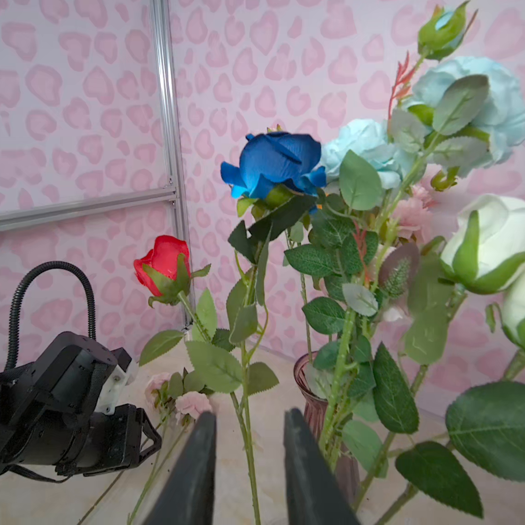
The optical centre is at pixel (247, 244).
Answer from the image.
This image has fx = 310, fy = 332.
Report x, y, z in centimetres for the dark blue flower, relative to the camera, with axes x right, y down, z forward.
(2.1, -5.7, 19.9)
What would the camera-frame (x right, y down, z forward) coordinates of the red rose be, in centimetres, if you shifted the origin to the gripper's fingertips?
(-7.9, -5.5, 22.1)
